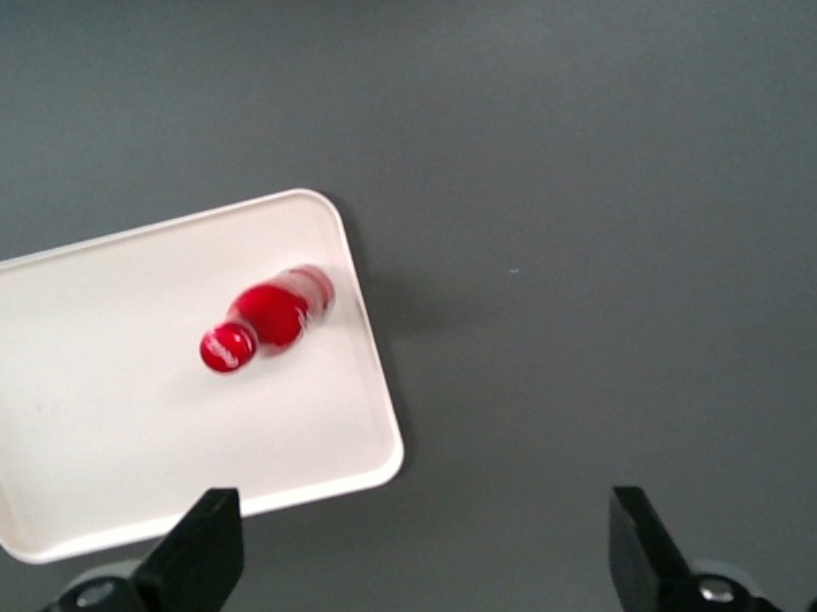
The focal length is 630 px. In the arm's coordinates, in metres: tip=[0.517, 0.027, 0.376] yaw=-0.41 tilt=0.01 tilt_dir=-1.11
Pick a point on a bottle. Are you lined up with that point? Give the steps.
Bottle: at (273, 314)
Going straight down, the gripper lands at: (445, 285)
Offset right in the image ≈ -0.109 m
Offset up in the image ≈ 0.000 m
Image right, in the arm's axes = (cos(yaw), sin(yaw)) = (cos(-0.41), sin(-0.41)) = (0.917, -0.399)
Image up, in the arm's axes = (-sin(yaw), cos(yaw)) = (0.399, 0.917)
Move = offset right × image right + offset up × image up = -0.109 × (0.917, -0.399) + 0.000 × (0.399, 0.917) = (-0.100, 0.043) m
Goal = tip + move = (0.517, 0.027) + (-0.100, 0.043) = (0.417, 0.070) m
Distance to move = √((-0.100)² + 0.043²) = 0.109 m
Lined up (within 0.02 m)? 0.109 ≥ 0.02, so no
